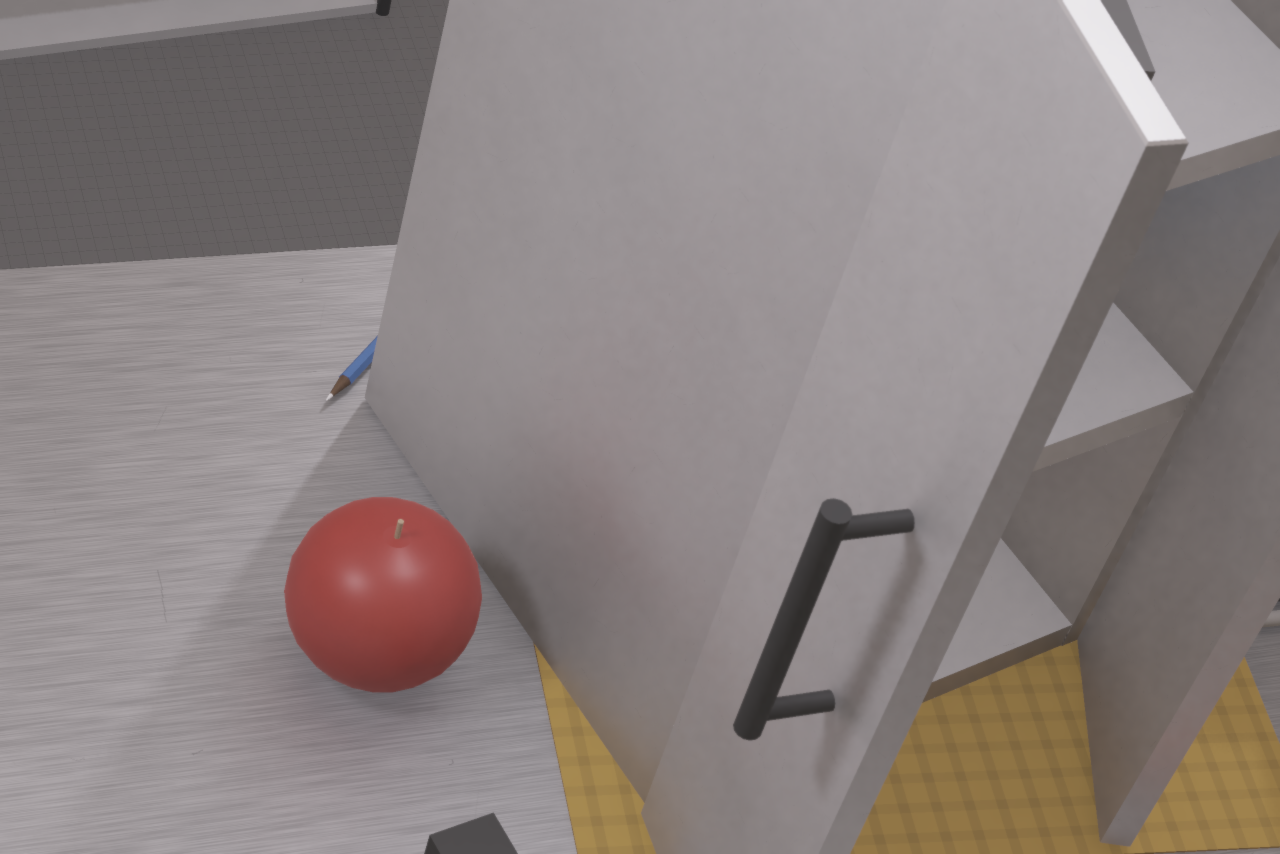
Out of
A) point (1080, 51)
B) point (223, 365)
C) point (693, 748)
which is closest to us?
point (1080, 51)

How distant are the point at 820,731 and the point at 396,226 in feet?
5.339

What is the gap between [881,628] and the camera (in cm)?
98.7

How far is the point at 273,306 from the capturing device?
4.534 ft

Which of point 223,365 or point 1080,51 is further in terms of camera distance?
point 223,365

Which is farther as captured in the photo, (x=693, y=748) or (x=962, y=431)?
(x=693, y=748)

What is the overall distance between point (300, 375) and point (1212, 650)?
452mm

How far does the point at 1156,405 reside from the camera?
120.5 cm

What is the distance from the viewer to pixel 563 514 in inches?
48.01

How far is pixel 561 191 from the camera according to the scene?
1.145 m

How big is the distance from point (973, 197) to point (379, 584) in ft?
1.268

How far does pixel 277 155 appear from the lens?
2.646 meters

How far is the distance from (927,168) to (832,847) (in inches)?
10.76

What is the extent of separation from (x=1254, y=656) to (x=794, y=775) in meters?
0.381

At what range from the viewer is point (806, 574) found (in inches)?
37.70

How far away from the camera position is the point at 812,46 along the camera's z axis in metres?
0.976

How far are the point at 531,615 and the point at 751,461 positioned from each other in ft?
0.725

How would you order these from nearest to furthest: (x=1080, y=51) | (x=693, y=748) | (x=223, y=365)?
(x=1080, y=51), (x=693, y=748), (x=223, y=365)

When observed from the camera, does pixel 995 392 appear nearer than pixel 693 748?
Yes

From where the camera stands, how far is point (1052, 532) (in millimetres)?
1324

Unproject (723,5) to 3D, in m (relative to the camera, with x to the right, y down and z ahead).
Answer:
(0.030, -0.149, 1.013)

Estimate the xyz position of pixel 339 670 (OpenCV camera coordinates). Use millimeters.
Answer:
(-126, 102, 1205)

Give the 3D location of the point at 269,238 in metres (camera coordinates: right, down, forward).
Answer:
(-0.333, -0.169, 2.571)
